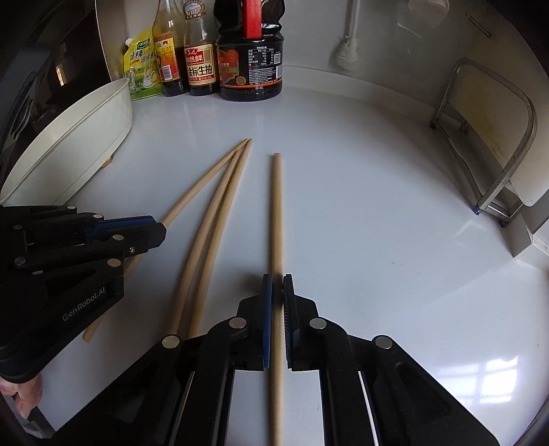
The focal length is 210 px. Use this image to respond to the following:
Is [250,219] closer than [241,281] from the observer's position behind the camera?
No

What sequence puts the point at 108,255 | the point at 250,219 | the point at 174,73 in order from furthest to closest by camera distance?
the point at 174,73, the point at 250,219, the point at 108,255

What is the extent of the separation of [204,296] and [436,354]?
0.168 m

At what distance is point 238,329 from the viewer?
0.240 ft

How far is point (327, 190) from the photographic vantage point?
0.570 ft

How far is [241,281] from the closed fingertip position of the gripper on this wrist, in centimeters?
2.4

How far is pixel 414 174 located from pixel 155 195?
270mm

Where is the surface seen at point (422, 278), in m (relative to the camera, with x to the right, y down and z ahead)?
(0.113, 0.034, 0.132)

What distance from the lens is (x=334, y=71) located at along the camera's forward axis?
27.7 centimetres

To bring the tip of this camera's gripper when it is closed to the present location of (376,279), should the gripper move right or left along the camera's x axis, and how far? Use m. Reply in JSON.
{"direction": "right", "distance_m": 0.069}

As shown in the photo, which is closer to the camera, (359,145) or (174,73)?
(359,145)

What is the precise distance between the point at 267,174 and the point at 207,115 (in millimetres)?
156

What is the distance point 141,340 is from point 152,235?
0.240 ft

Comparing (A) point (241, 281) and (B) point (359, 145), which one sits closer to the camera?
(A) point (241, 281)

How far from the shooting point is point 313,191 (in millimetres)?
172

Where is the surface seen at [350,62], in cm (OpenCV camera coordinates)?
(12.2, -27.9, 24.5)

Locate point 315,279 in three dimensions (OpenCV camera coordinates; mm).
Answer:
(25, 29, 133)

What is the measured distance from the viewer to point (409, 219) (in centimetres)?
16.1

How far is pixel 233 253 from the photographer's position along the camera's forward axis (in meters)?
0.141

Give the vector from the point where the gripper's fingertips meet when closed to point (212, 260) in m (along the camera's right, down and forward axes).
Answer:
(-0.043, -0.019, 0.006)

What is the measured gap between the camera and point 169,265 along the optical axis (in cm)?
13.4

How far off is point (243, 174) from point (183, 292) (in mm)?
112

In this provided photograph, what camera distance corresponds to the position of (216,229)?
0.147 meters

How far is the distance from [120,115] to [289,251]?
0.270 metres

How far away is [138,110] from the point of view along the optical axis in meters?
0.291

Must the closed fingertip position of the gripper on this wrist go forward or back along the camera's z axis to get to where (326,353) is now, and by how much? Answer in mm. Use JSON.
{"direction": "back", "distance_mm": 67}

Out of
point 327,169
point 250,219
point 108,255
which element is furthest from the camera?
point 327,169
